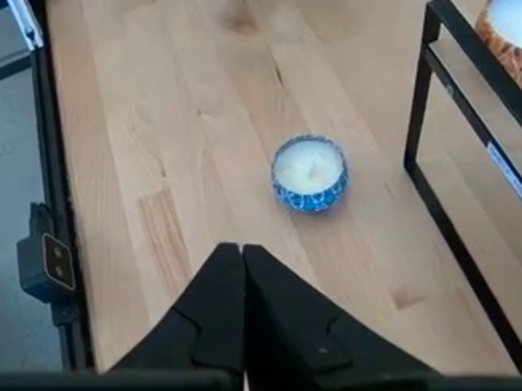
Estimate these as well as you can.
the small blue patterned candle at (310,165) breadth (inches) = 2.4
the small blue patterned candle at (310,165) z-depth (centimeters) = 42.9
